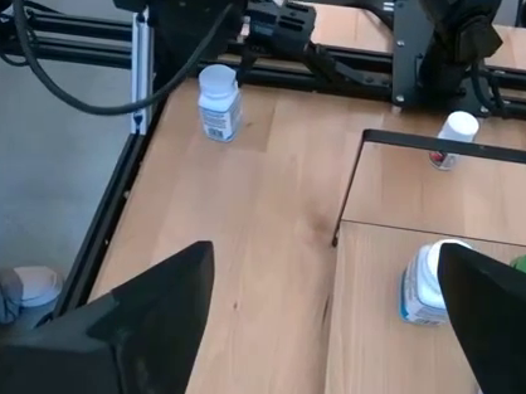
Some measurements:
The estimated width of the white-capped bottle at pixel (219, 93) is 5 cm.
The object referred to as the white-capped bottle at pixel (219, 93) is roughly 9 cm long.
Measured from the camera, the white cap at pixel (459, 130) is 44 cm away.
